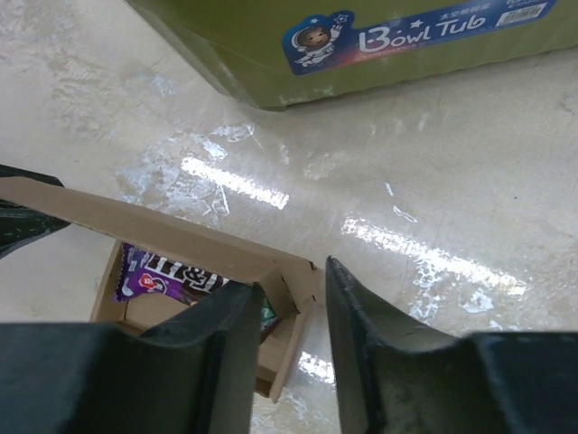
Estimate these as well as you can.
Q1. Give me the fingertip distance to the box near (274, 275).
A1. The fingertips are 24mm from the box near (274, 275).

